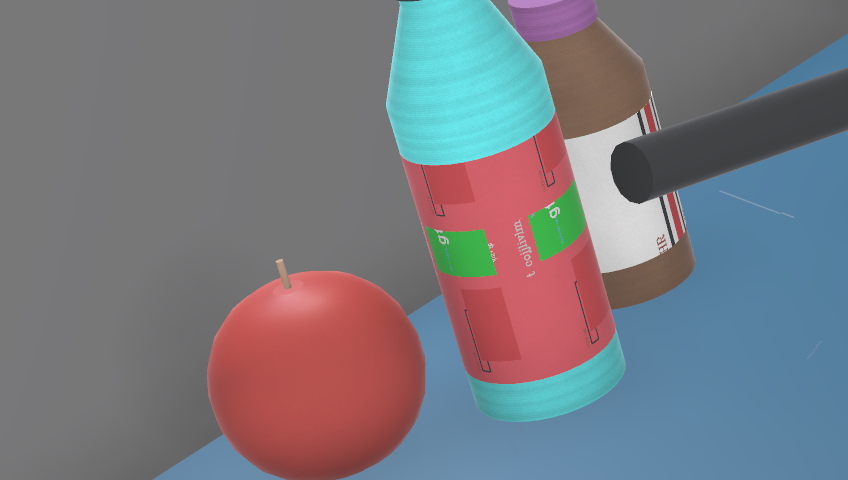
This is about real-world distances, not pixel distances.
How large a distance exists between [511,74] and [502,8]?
161mm

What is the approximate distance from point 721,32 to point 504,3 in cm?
12.0

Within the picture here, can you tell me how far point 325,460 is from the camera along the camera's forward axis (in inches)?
37.56

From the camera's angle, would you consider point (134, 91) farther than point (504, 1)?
No

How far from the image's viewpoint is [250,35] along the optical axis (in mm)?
1023

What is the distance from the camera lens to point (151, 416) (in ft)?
3.337

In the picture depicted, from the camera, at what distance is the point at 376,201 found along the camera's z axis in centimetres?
107.1

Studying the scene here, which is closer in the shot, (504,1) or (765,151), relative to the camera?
(765,151)

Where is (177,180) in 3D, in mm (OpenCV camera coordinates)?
(-86, -21, 1011)

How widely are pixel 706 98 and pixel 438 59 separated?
26.3 centimetres

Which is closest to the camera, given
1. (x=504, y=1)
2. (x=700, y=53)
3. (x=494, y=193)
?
(x=494, y=193)

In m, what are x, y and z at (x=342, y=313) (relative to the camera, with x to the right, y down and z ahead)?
(-0.027, 0.024, 0.952)

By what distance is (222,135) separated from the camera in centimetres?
102.1

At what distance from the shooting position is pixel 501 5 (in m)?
1.098

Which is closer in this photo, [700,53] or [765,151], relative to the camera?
[765,151]

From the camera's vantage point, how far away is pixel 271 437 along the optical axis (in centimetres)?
95.0

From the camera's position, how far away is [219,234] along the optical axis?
1026mm

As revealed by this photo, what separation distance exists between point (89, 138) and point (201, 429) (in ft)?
0.387

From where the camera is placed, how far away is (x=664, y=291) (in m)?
1.044

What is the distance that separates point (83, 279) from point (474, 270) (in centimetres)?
13.7

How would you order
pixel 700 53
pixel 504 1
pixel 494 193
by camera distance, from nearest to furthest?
pixel 494 193, pixel 504 1, pixel 700 53

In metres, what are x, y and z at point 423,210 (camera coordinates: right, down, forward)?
(0.000, -0.010, 0.965)

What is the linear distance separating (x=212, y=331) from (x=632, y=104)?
17.0 centimetres
